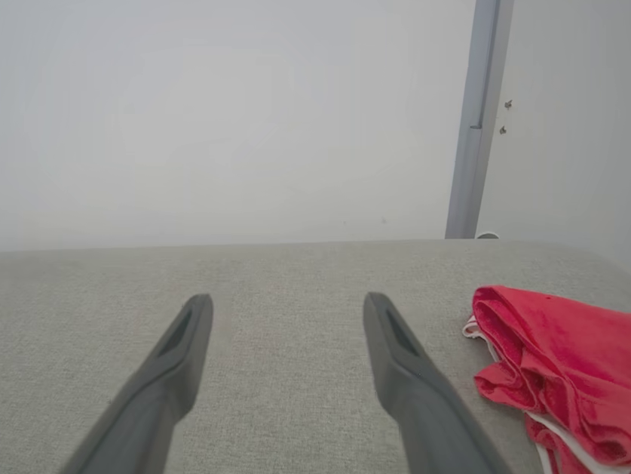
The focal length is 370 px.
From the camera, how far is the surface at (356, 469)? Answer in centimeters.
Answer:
It's roughly 21.6 centimeters from the lens.
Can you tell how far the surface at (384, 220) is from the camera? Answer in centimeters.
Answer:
68.9 centimeters.
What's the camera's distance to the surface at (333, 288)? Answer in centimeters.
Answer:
Depth: 38.0 centimeters.
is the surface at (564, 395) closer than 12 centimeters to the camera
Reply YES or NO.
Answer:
NO
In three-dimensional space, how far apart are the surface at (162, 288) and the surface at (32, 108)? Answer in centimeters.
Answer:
Best guess: 45.4 centimeters.
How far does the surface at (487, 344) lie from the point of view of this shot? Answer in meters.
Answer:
Depth: 0.311 meters.
